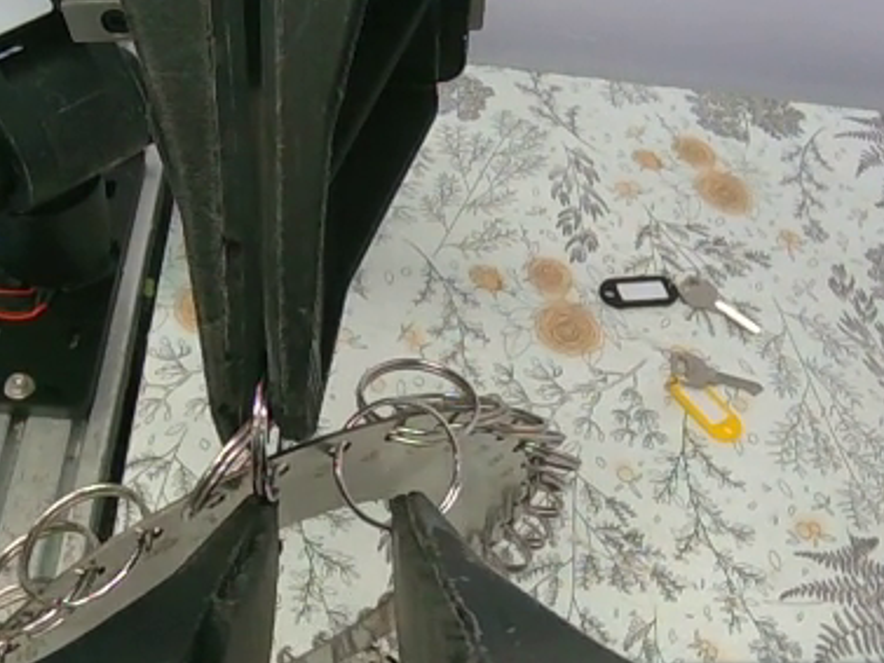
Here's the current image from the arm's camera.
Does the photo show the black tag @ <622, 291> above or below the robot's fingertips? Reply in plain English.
The black tag @ <622, 291> appears above the robot's fingertips in the photo.

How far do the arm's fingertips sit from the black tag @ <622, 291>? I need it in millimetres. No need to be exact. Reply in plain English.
The straight-line distance between the gripper tips and the black tag @ <622, 291> is 434 mm.

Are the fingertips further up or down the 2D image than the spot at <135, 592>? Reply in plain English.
The fingertips are further up in the 2D image.

